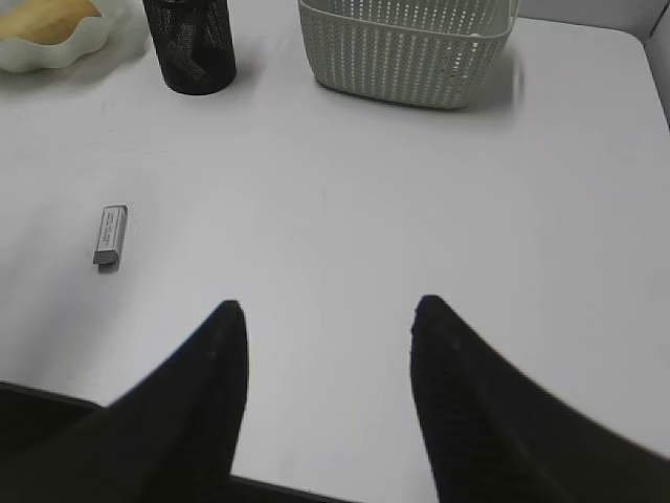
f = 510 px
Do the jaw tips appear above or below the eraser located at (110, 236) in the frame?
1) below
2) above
1) below
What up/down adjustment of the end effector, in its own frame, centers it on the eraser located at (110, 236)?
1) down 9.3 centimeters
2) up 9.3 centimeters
1) down 9.3 centimeters
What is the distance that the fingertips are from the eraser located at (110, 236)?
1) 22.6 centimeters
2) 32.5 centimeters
2) 32.5 centimeters
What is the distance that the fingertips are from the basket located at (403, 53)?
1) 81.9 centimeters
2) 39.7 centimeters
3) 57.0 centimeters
2) 39.7 centimeters
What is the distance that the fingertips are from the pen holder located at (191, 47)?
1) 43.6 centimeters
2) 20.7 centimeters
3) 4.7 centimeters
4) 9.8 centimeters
1) 43.6 centimeters
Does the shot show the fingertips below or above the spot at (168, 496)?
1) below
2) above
2) above
